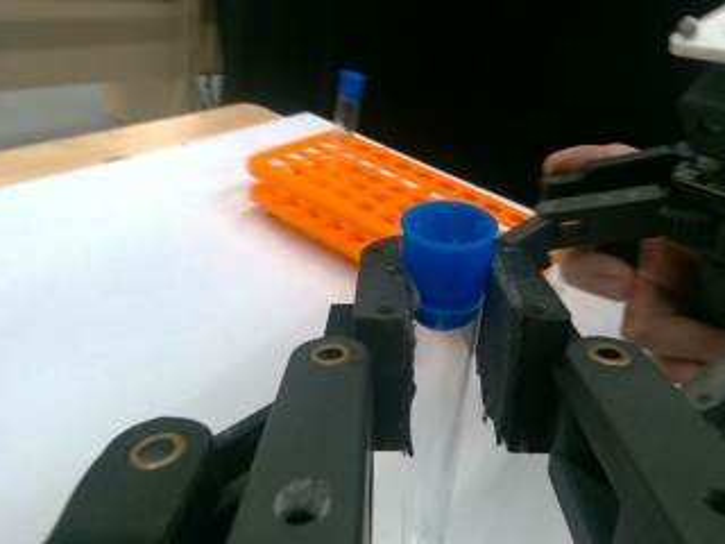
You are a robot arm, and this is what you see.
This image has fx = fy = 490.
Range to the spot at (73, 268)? Around 13.0 in.
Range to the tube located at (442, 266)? Around 3.7 in.
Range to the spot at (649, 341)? Around 8.2 in.
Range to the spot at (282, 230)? Around 16.1 in.
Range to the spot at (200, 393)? Around 10.5 in.
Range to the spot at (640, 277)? Around 8.5 in.
